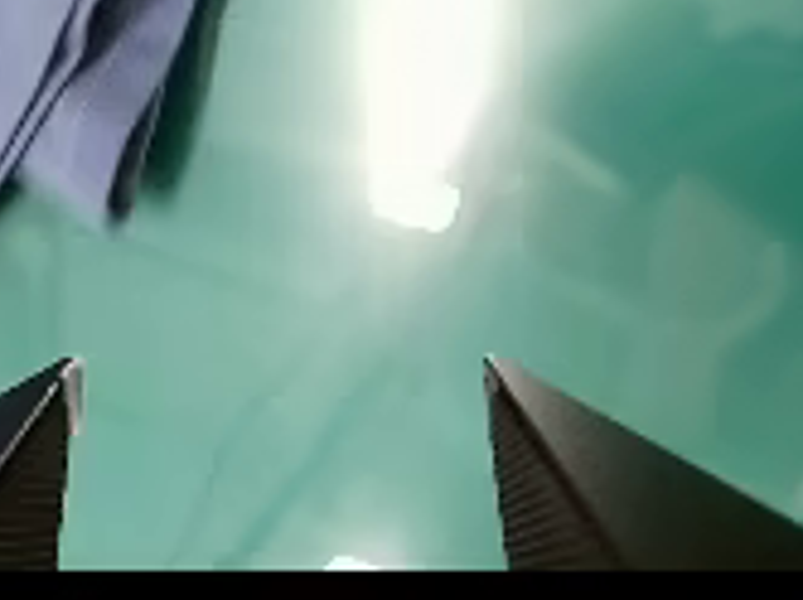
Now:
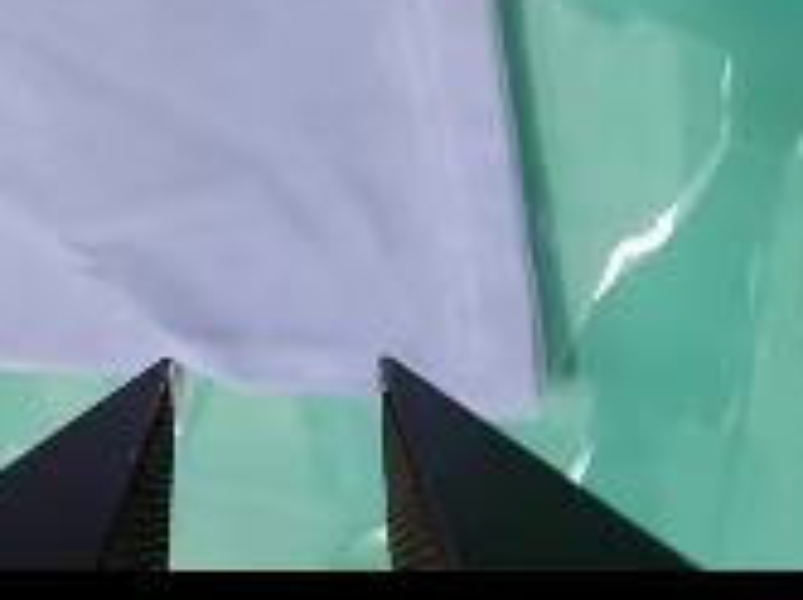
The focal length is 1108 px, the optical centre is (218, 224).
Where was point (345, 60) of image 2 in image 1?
out of view
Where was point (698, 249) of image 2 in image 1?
out of view
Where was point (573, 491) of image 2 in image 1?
on the gripper
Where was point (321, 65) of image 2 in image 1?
out of view
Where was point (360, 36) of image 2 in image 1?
out of view
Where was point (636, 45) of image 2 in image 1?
out of view
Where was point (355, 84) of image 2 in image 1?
out of view
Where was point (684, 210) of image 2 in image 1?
out of view
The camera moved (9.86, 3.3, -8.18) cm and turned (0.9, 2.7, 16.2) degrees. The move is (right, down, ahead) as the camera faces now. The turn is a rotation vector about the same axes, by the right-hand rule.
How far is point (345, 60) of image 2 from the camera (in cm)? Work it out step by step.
In image 1: out of view, so can't triangulate
Depth by eye: about 27.6 cm
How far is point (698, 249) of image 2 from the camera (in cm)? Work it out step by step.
In image 1: out of view, so can't triangulate
Depth by eye: about 26.4 cm
